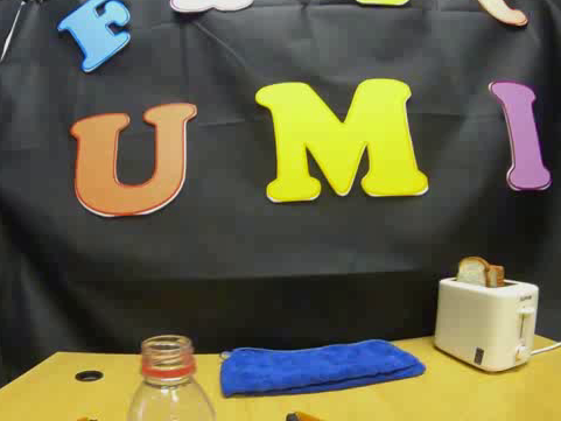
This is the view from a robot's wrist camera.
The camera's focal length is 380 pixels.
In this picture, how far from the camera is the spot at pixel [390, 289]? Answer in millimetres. It's 690 millimetres away.
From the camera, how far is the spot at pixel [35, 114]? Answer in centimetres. Around 69.0 centimetres.
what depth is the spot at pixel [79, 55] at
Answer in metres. It's roughly 0.745 metres from the lens.
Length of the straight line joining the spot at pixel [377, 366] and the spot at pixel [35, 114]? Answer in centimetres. My estimate is 88.8 centimetres.
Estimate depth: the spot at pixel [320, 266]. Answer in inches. Looks like 26.7 inches.
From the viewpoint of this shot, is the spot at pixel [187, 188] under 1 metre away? yep
